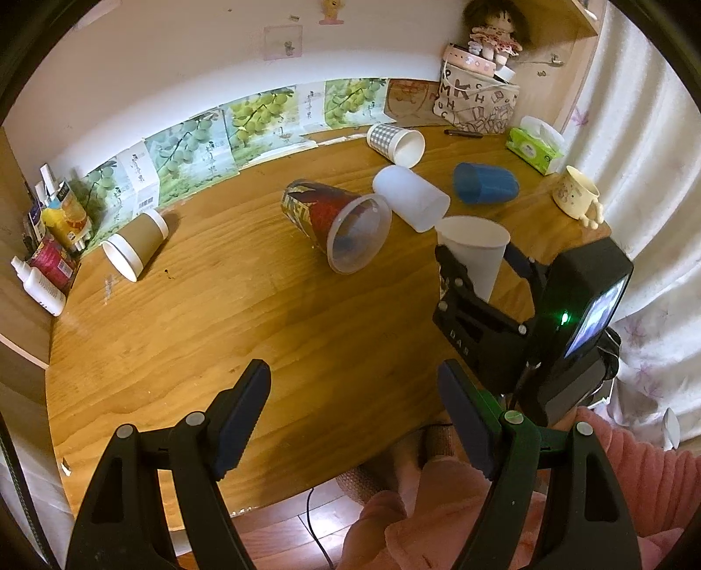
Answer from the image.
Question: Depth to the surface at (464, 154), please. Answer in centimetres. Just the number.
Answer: 47.4

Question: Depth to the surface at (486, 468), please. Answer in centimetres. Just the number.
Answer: 6.2

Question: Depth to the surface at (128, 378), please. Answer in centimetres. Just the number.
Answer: 21.5

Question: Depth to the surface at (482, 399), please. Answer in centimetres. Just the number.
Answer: 8.3

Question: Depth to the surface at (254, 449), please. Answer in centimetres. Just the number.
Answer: 20.0

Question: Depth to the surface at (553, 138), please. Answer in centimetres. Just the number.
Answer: 42.3

